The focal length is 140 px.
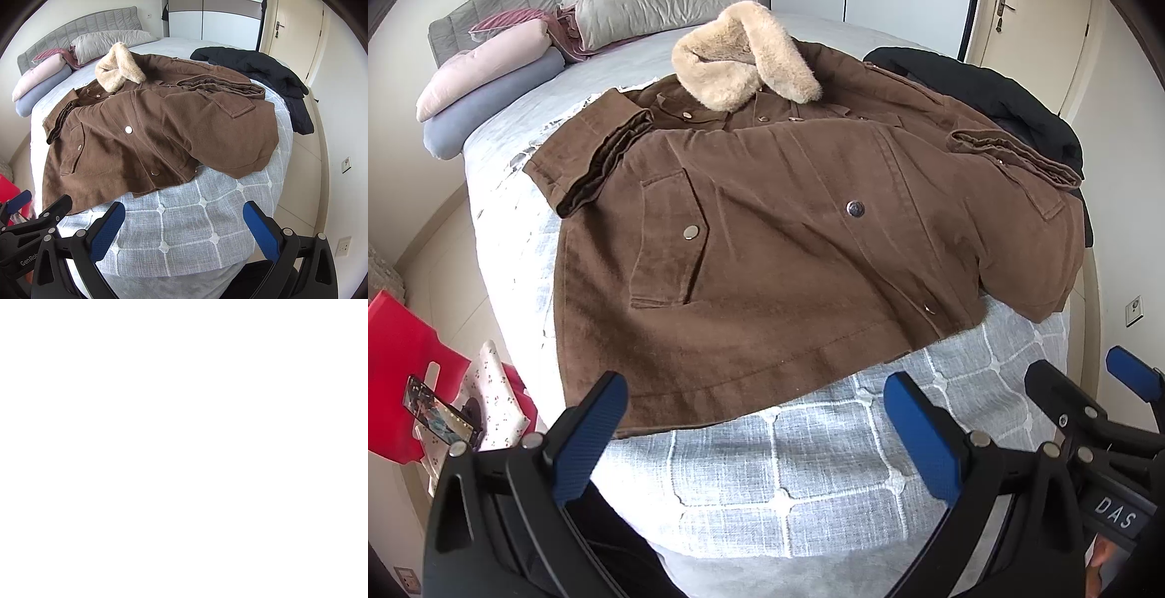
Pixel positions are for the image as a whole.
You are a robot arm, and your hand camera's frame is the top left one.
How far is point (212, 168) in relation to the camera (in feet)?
0.715

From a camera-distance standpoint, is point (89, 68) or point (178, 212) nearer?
point (178, 212)

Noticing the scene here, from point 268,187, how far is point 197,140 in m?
0.152

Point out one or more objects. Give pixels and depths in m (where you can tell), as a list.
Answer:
- brown corduroy jacket (147,128): 0.203 m
- black jacket (259,66): 0.351 m
- door (289,27)
- bed (207,230): 0.171 m
- cream fur collar (119,66): 0.330 m

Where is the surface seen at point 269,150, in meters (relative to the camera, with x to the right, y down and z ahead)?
(0.138, -0.014, 0.200)

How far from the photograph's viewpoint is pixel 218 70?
37.5 cm

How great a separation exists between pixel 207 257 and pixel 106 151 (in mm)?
235

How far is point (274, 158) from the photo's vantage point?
9.88 inches

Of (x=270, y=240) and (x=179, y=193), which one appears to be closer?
(x=270, y=240)

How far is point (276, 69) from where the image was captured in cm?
31.5

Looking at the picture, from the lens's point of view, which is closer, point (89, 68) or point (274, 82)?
point (274, 82)

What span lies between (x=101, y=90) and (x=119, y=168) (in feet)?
1.247

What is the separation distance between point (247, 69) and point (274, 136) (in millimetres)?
349

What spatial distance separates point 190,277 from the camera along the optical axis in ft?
0.445

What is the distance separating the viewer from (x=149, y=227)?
0.180 m

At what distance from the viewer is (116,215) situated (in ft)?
0.298

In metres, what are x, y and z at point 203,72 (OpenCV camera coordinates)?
(0.060, -0.271, 0.382)

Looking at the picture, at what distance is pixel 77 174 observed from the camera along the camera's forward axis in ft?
0.695
